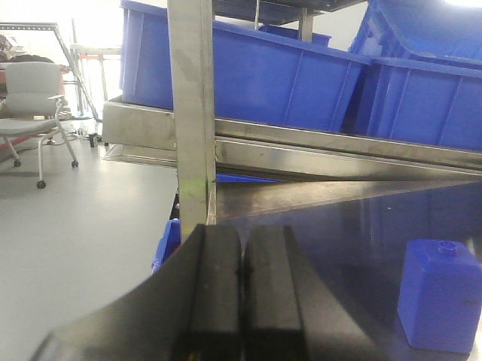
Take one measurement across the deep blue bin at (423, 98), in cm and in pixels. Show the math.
Actual size ≈ 14.4 cm
Endpoints: (418, 142), (428, 63)
Apparent size = √((428 - 418)² + (142 - 63)²) = 80 px
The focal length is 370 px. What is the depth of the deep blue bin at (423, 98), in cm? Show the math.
Depth = focal length · actual size / apparent size = 370 · 14.4 / 80 = 66.6 cm
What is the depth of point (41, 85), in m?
2.77
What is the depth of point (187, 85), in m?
0.57
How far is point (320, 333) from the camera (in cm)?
6.6
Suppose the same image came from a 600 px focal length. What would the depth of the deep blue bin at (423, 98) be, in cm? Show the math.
Depth = focal length · actual size / apparent size = 600 · 14.4 / 80 = 108.0 cm
